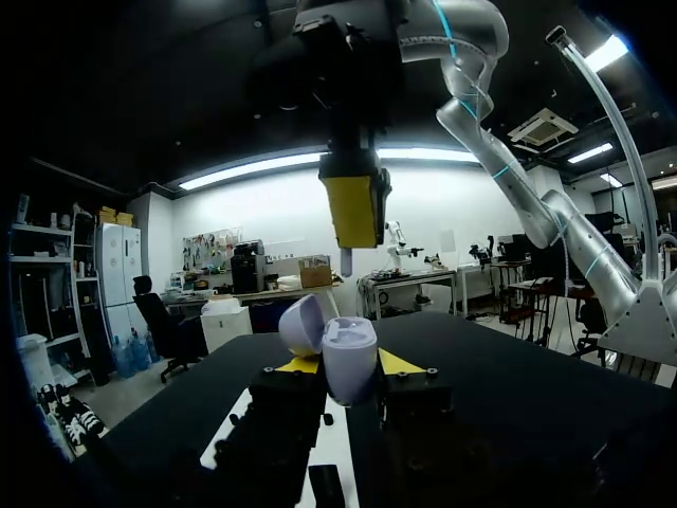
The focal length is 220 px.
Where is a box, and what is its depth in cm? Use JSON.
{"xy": [313, 267], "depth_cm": 244.6}
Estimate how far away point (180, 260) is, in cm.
290.0
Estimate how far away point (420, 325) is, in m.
0.574
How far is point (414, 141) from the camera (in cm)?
291.1
